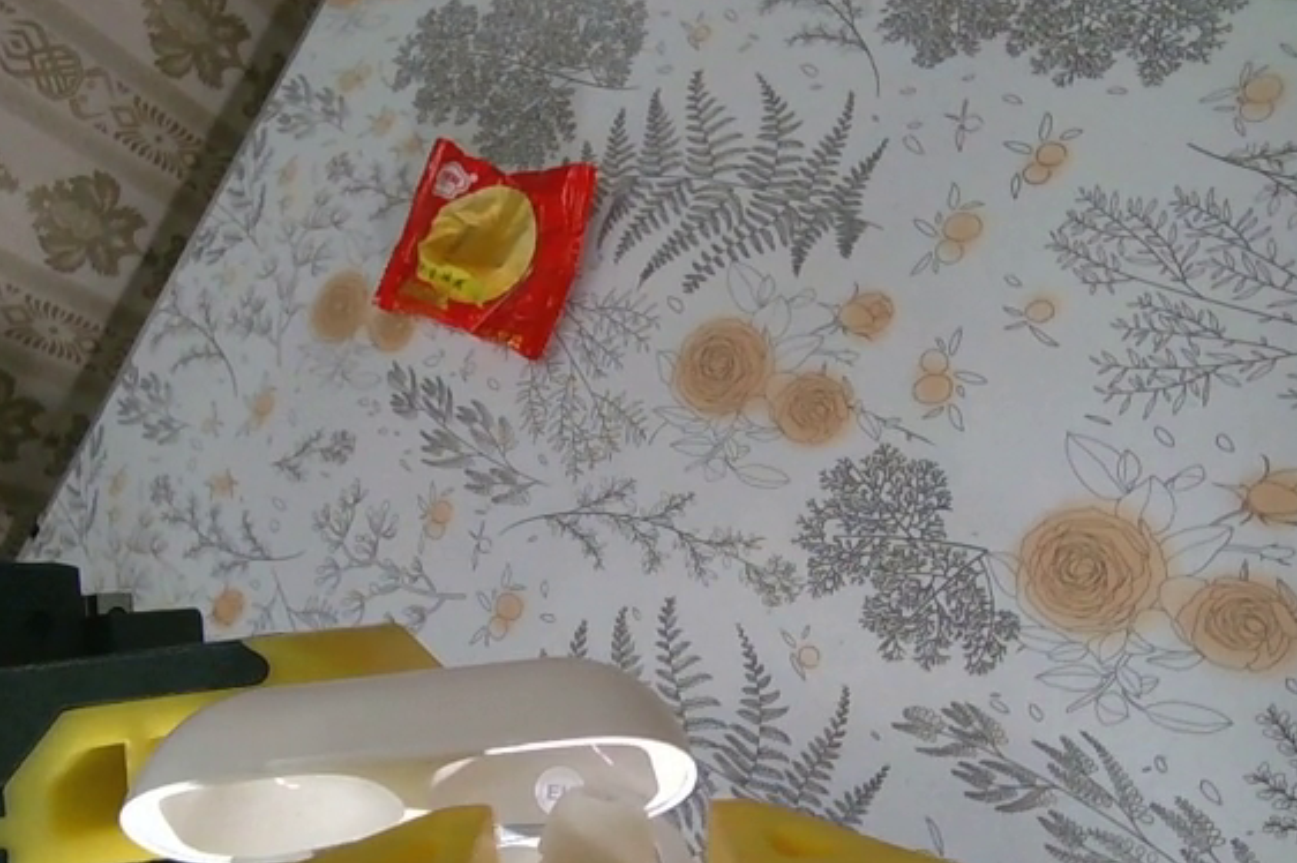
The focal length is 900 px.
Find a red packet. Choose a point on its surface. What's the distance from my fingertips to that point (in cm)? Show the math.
Where the fingertips would meet: pixel (602, 845), depth ≈ 9.3 cm
Red packet: pixel (483, 261), depth ≈ 40.2 cm
Forward = object depth − fingertip depth = 40.2 − 9.3 = 30.9 cm
Right of the fingertips ≈ -4.9 cm
Down from the fingertips ≈ -14.3 cm
Distance = √(forward² + right² + down²) = √(30.9² + (-4.9)² + (-14.3)²) = 34.4 cm
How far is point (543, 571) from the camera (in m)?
0.371
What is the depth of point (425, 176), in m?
0.431
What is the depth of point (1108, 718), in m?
0.266
